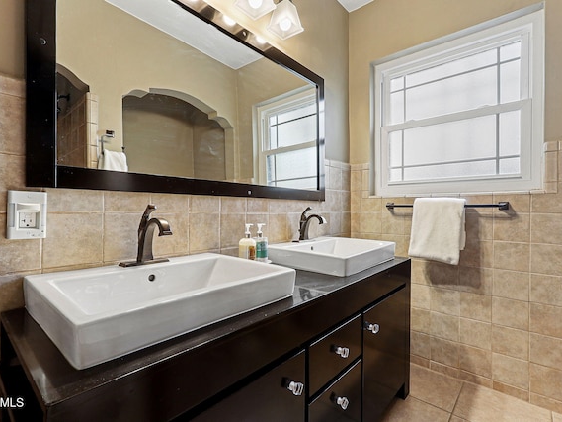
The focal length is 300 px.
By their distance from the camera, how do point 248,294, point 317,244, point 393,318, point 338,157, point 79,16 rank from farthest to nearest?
point 338,157 > point 317,244 > point 393,318 > point 79,16 > point 248,294

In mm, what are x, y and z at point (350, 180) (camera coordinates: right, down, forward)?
(503, -224, 2205)

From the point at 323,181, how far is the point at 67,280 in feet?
4.70

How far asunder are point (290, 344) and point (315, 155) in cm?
127

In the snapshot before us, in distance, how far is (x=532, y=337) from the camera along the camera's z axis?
1588mm

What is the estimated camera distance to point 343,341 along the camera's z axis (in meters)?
1.01

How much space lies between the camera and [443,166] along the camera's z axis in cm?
194

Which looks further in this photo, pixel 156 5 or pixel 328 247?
pixel 328 247

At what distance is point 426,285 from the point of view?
6.28ft

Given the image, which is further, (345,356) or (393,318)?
(393,318)

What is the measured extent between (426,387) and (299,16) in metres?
2.28

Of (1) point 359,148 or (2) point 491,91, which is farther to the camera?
(1) point 359,148

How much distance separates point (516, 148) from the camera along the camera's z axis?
1.72 m

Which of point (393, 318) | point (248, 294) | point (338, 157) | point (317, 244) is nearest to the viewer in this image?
point (248, 294)

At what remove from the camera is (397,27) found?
6.57 ft

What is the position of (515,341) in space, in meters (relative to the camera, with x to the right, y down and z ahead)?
(1.25, 0.69, 1.64)

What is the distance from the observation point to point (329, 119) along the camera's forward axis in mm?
1988

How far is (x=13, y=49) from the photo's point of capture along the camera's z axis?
78 cm

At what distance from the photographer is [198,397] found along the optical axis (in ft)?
1.88

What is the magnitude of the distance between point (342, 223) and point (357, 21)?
4.81ft

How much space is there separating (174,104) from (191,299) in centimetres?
83

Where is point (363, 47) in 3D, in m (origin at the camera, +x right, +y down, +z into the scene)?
(0.59, -1.16, 2.16)

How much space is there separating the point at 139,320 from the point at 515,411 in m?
1.93
